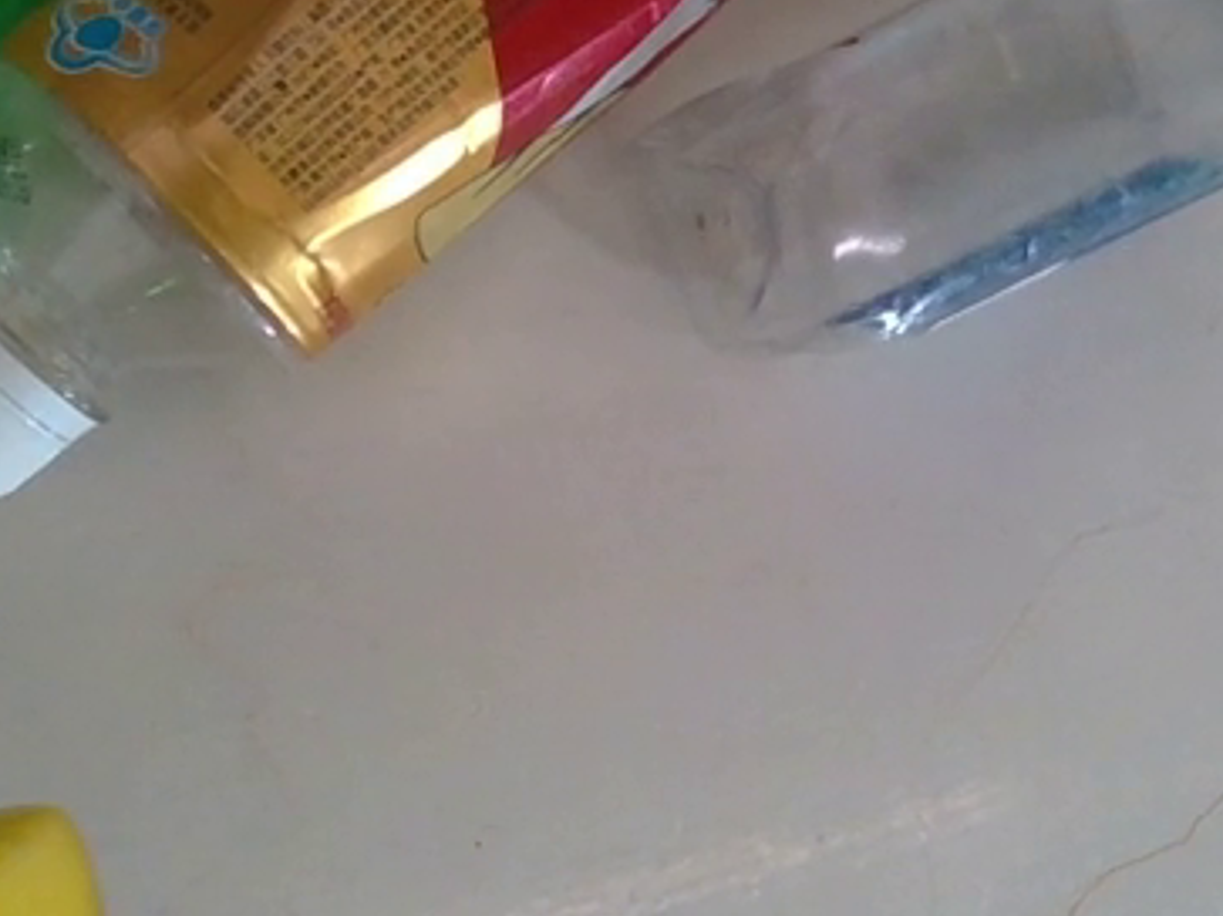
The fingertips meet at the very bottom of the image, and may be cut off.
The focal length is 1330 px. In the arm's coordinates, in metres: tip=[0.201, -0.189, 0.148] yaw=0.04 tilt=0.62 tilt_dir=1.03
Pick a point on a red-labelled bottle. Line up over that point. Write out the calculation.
Red-labelled bottle: pixel (389, 15)
Going straight down, the gripper lands at: (387, 643)
Gap right in the image ≈ -0.009 m
Gap up in the image ≈ 0.084 m
Image right, in the arm's axes = (cos(yaw), sin(yaw)) = (cos(0.04), sin(0.04)) = (0.999, 0.040)
Image up, in the arm's axes = (-sin(yaw), cos(yaw)) = (-0.040, 0.999)
Move = gap right × image right + gap up × image up = -0.009 × (0.999, 0.040) + 0.084 × (-0.040, 0.999) = (-0.012, 0.084) m
Target = tip + move = (0.201, -0.189) + (-0.012, 0.084) = (0.189, -0.105) m
Length of the move = √((-0.012)² + 0.084²) = 0.085 m
Lined up before the move (within 0.02 m)? 0.085 ≥ 0.02, so no
